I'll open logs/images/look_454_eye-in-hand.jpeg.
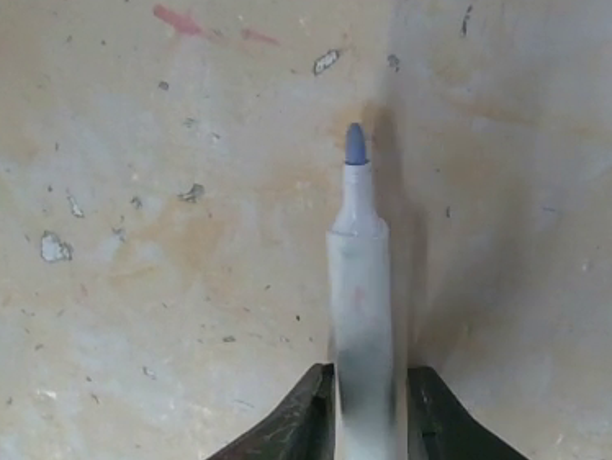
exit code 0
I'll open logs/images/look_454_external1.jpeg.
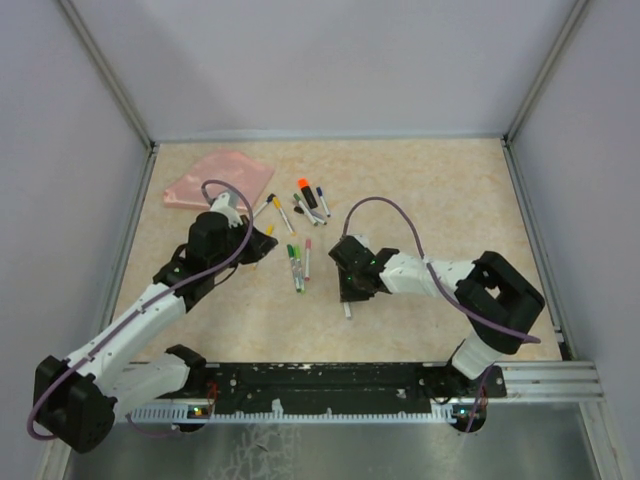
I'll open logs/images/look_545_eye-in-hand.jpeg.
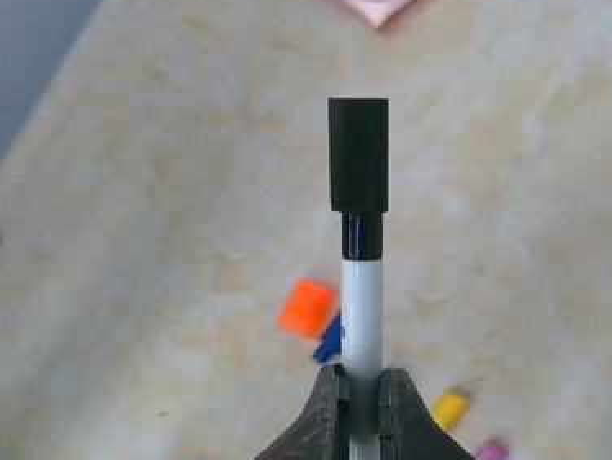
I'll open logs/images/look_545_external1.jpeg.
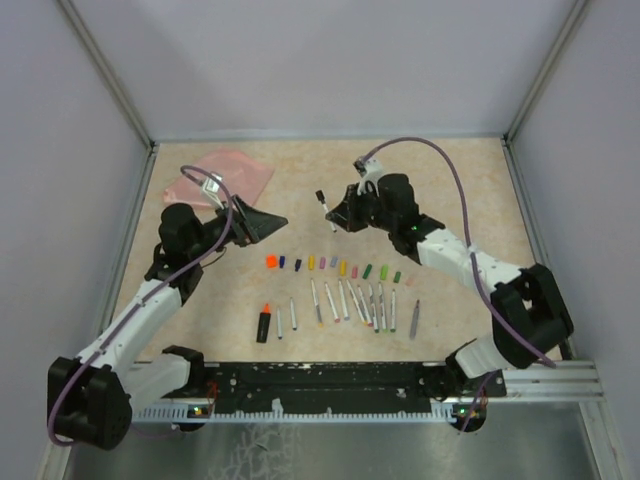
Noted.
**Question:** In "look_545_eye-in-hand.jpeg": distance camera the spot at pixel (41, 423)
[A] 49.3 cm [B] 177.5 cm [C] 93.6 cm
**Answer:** [A]

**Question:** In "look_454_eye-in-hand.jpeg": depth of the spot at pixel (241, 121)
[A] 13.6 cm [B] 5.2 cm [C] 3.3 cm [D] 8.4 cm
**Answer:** [A]

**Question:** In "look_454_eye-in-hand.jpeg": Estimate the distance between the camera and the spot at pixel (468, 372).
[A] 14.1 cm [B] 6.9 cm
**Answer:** [A]

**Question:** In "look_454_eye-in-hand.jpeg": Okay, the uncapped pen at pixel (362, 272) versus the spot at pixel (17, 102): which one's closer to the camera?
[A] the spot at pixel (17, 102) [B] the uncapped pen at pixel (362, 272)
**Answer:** [B]

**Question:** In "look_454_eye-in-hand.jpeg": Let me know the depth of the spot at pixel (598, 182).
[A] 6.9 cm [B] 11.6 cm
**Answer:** [B]

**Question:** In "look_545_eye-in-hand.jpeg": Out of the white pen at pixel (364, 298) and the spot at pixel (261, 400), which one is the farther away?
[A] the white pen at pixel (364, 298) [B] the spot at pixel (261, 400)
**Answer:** [B]

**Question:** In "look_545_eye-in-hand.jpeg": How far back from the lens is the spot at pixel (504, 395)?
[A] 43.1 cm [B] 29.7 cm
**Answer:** [B]

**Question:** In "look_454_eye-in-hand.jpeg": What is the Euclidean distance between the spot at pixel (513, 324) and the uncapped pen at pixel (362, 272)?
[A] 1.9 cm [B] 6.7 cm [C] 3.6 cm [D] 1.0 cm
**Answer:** [C]

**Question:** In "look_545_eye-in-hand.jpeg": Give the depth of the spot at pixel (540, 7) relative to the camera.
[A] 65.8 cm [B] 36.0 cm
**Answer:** [B]

